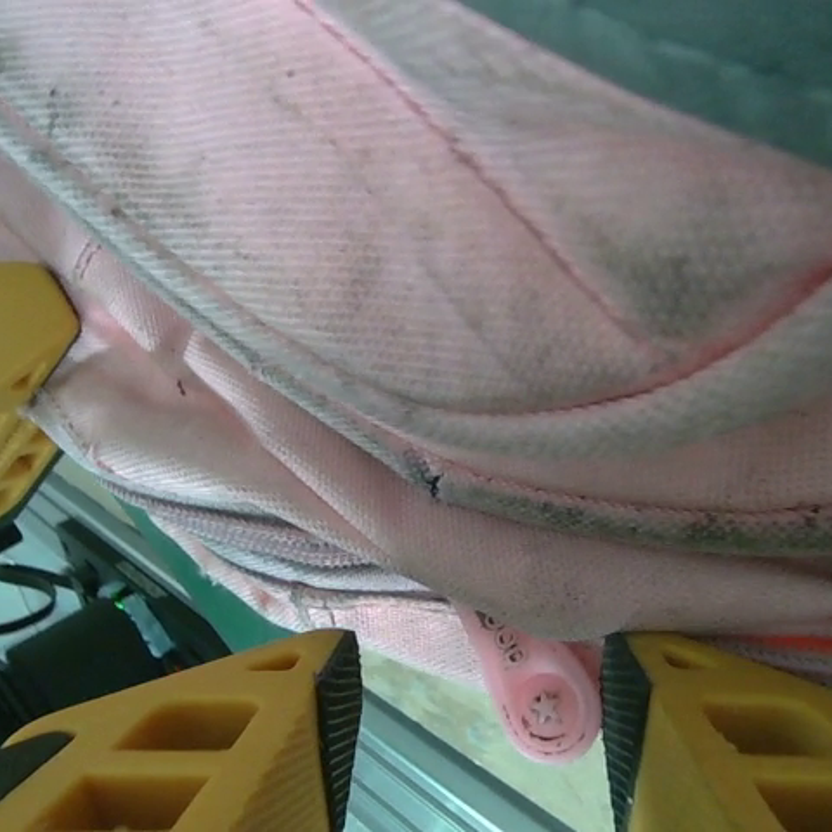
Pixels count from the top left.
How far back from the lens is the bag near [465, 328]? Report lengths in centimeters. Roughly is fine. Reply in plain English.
Roughly 7 centimeters.
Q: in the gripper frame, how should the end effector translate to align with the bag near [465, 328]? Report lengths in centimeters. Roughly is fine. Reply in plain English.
Go 0 centimeters to the left and 5 centimeters up.
